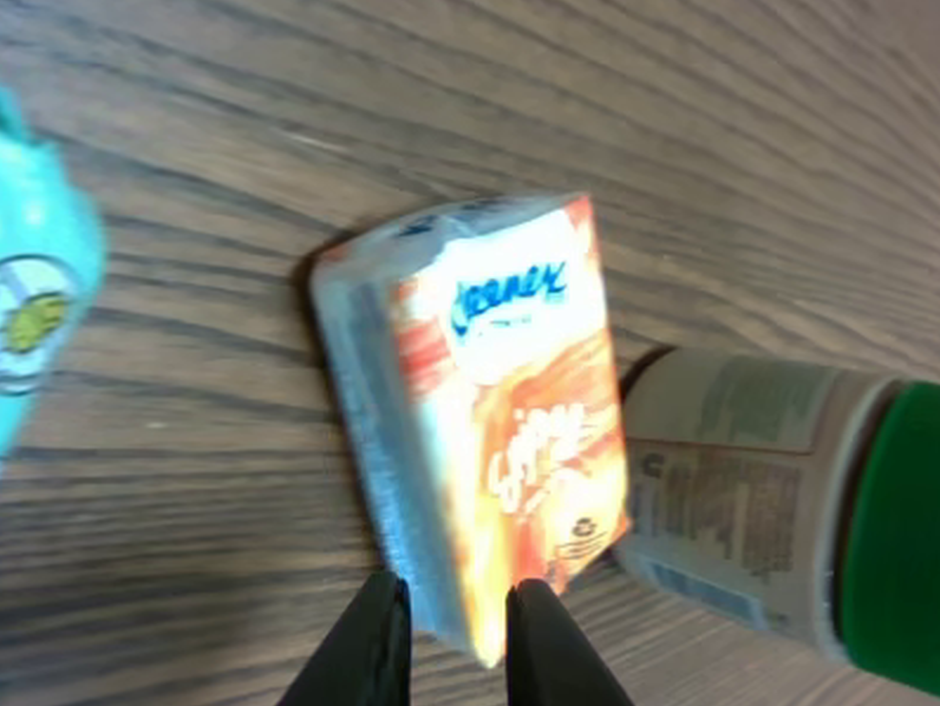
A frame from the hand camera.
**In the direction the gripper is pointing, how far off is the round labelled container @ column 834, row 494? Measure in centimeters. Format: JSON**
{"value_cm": 5.6}

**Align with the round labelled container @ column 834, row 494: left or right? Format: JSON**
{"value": "right"}

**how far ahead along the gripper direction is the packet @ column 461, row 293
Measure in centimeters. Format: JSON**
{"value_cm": 3.8}

